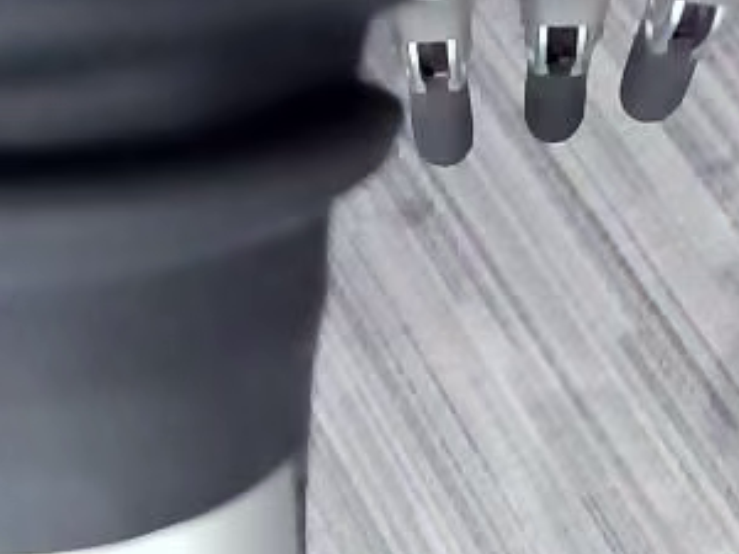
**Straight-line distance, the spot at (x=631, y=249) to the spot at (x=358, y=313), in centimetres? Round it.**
28 cm

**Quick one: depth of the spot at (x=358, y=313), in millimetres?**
757 mm

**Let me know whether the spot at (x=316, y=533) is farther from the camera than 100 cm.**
No

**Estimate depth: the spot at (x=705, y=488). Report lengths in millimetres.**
580 mm

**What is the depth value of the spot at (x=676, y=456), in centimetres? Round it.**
59 cm

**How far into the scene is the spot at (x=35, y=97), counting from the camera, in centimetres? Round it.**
5 cm

